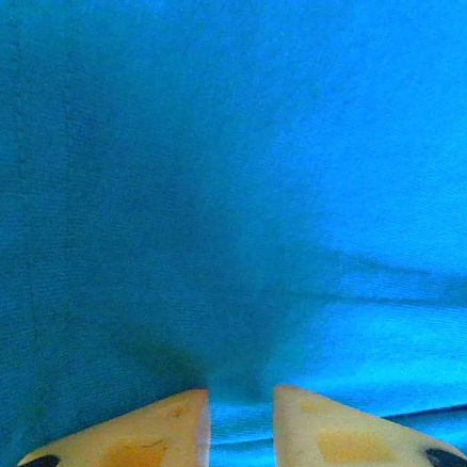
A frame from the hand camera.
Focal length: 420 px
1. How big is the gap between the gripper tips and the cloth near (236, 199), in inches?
Approximately 1.9 in.
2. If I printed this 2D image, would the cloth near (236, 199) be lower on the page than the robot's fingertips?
No.
